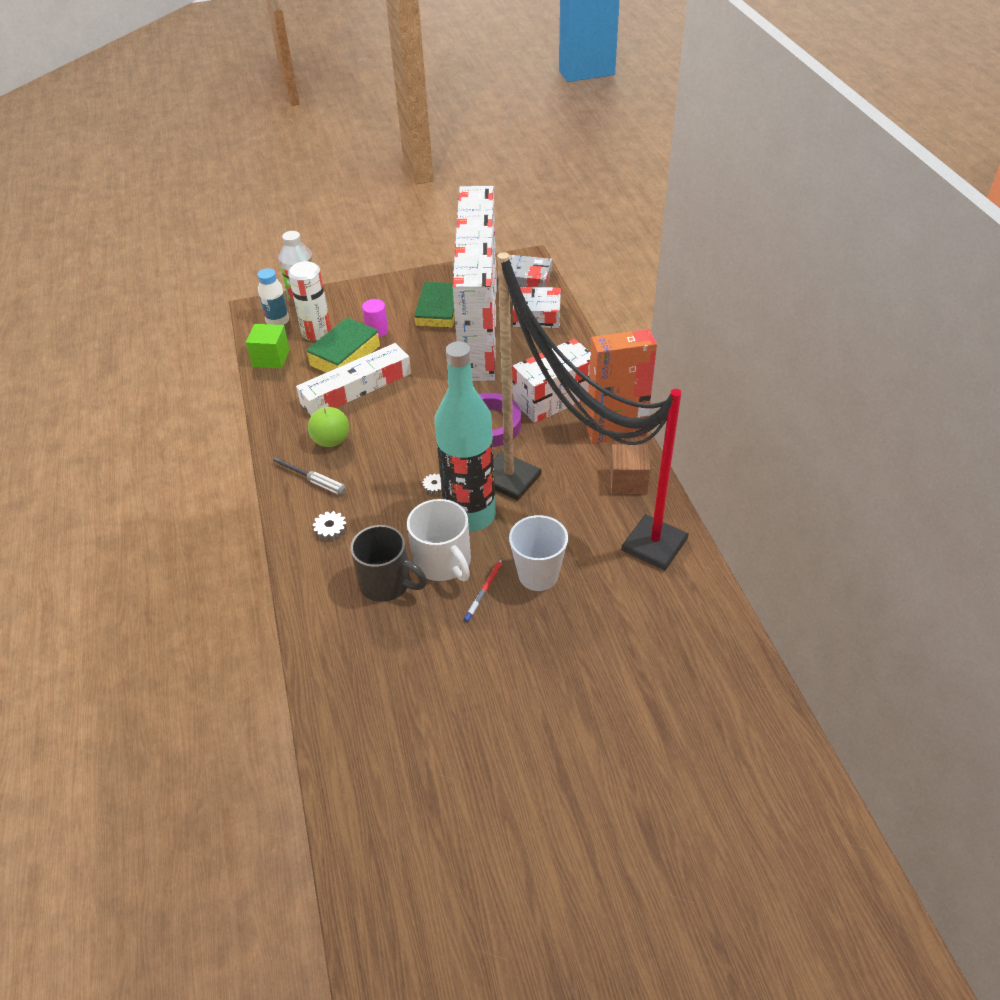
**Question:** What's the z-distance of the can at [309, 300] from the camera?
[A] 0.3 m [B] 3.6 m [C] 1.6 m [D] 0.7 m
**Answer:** C

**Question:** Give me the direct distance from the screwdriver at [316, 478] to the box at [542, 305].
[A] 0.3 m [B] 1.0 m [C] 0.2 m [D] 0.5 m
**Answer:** D

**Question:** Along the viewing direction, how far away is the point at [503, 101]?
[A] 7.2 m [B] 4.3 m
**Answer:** B

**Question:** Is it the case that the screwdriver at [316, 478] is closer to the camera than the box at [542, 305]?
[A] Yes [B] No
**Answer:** A

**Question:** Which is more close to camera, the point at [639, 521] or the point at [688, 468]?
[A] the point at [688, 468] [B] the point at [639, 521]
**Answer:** B

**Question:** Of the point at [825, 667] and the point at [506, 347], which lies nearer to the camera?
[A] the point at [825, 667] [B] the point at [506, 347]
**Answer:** B

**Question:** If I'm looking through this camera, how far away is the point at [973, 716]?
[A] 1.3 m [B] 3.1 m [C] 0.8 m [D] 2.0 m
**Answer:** A

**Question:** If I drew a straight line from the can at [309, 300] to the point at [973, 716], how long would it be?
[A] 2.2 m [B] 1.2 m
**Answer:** B

